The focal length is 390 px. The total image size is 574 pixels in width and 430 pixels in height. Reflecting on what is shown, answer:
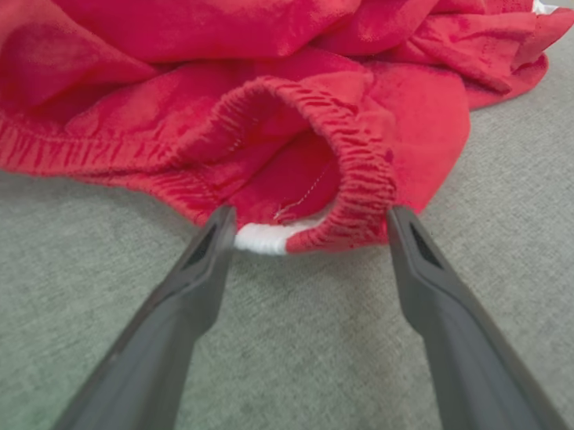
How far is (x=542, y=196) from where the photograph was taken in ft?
0.52

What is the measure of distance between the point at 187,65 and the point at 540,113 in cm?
19.4

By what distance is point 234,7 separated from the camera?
12.6cm

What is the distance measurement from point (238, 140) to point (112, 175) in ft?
0.14

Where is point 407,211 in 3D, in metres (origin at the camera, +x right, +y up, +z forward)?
(0.031, 0.001, 0.099)

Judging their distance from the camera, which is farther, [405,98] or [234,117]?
[405,98]

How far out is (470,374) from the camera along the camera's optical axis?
6.2 cm

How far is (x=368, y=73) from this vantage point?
144 millimetres

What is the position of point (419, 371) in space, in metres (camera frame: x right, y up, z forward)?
(0.036, -0.043, 0.106)

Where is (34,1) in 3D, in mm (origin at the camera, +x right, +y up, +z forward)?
(-70, 59, 100)

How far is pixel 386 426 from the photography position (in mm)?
96

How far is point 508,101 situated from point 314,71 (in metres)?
0.13

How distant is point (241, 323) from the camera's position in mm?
106

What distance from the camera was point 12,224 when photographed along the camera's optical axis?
0.12 metres

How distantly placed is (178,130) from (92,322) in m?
0.06

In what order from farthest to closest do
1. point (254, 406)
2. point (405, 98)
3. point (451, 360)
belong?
1. point (405, 98)
2. point (254, 406)
3. point (451, 360)

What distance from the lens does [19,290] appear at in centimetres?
10.3

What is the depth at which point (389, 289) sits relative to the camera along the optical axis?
12.0 cm

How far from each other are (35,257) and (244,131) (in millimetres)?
69

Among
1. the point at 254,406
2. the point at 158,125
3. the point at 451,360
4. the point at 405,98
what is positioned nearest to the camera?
the point at 451,360

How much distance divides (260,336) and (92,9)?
0.364 ft

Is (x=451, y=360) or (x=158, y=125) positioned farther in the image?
(x=158, y=125)

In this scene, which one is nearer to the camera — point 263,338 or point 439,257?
point 439,257
